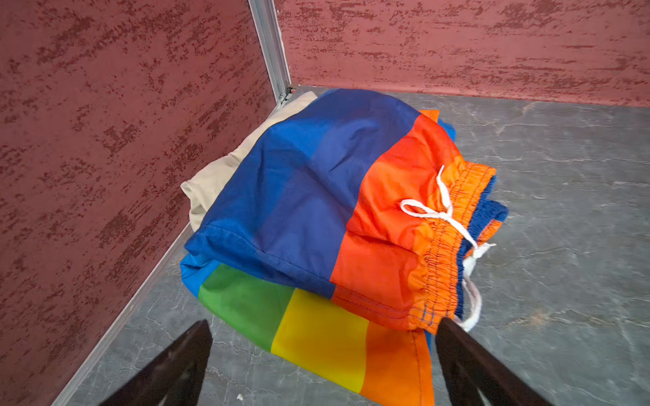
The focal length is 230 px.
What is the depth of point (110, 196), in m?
0.272
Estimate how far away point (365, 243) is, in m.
0.187
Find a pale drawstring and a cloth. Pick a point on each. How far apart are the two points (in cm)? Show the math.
Pale drawstring: at (470, 320), depth ≈ 18.1 cm
Cloth: at (305, 222), depth ≈ 18.9 cm
Gap across the image ≈ 15.0 cm
Depth gap = 18.9 - 18.1 = 0.8 cm
Straight-line distance = sqrt(gap across the image^2 + depth gap^2) = sqrt(15.0^2 + 0.8^2) = 15.0 cm
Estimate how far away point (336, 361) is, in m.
0.164
